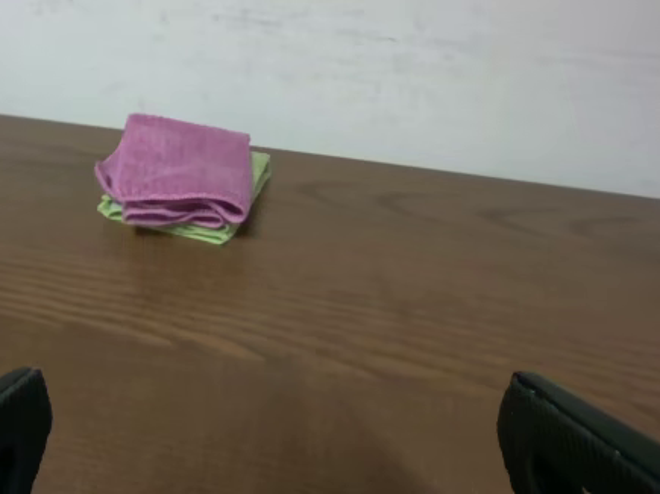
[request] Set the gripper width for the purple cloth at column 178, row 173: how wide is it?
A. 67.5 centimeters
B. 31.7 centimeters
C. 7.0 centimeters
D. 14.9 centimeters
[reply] D
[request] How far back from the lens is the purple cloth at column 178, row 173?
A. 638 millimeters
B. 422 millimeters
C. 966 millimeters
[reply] B
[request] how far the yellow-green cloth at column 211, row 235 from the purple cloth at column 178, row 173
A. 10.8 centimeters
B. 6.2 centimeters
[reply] B
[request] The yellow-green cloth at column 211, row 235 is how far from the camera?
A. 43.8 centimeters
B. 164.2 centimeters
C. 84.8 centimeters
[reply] A
